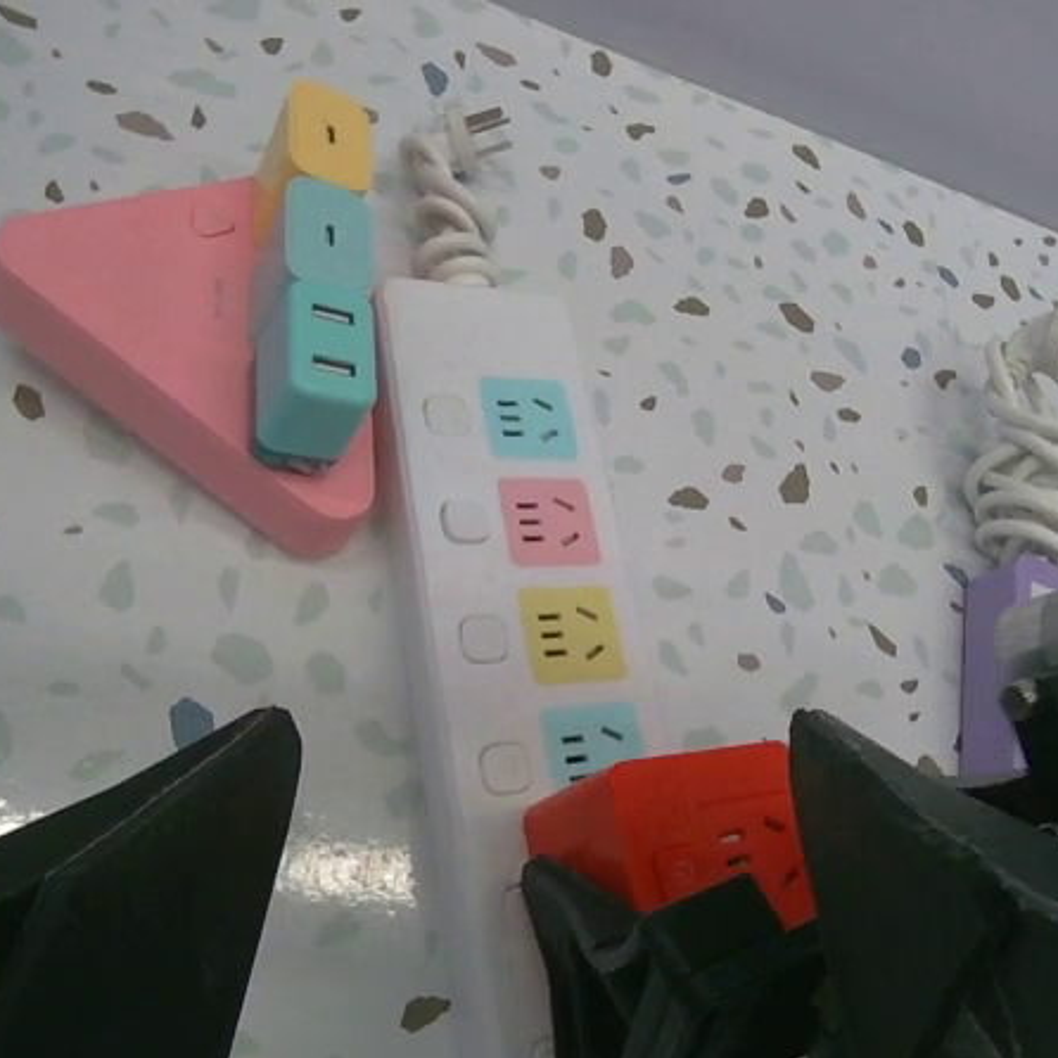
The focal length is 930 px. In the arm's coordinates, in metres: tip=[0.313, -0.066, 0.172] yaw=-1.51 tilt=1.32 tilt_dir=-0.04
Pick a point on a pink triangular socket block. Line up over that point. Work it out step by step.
Pink triangular socket block: at (126, 295)
Where the gripper would land: (370, 878)
Error right in the image ~ -0.098 m
Error up in the image ~ 0.160 m
Image right, in the arm's axes = (cos(yaw), sin(yaw)) = (cos(-1.51), sin(-1.51)) = (0.061, -0.998)
Image up, in the arm's axes = (-sin(yaw), cos(yaw)) = (0.998, 0.061)
Move = error right * image right + error up * image up = -0.098 * (0.061, -0.998) + 0.160 * (0.998, 0.061) = (0.154, 0.108) m
Target = tip + move = (0.313, -0.066) + (0.154, 0.108) = (0.467, 0.042) m
Distance to move = sqrt(0.154**2 + 0.108**2) = 0.188 m
Lined up before moving (within 0.02 m)? 0.188 >= 0.02, so no
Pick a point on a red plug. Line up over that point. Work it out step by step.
Red plug: at (658, 829)
Where the gripper would land: (370, 878)
Error right in the image ~ 0.056 m
Error up in the image ~ 0.003 m
Image right, in the arm's axes = (cos(yaw), sin(yaw)) = (cos(-1.51), sin(-1.51)) = (0.061, -0.998)
Image up, in the arm's axes = (-sin(yaw), cos(yaw)) = (0.998, 0.061)
Move = error right * image right + error up * image up = 0.056 * (0.061, -0.998) + 0.003 * (0.998, 0.061) = (0.006, -0.056) m
Target = tip + move = (0.313, -0.066) + (0.006, -0.056) = (0.319, -0.122) m
Distance to move = sqrt(0.006**2 + (-0.056)**2) = 0.056 m
Lined up before moving (within 0.02 m)? 0.056 >= 0.02, so no
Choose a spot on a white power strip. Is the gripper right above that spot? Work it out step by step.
White power strip: at (525, 677)
Where the gripper would land: (370, 878)
Error right in the image ~ 0.039 m
Error up in the image ~ 0.060 m
Image right, in the arm's axes = (cos(yaw), sin(yaw)) = (cos(-1.51), sin(-1.51)) = (0.061, -0.998)
Image up, in the arm's axes = (-sin(yaw), cos(yaw)) = (0.998, 0.061)
Move = error right * image right + error up * image up = 0.039 * (0.061, -0.998) + 0.060 * (0.998, 0.061) = (0.062, -0.035) m
Target = tip + move = (0.313, -0.066) + (0.062, -0.035) = (0.375, -0.101) m
Distance to move = sqrt(0.062**2 + (-0.035)**2) = 0.071 m
Lined up (within 0.02 m)? 0.071 >= 0.02, so no
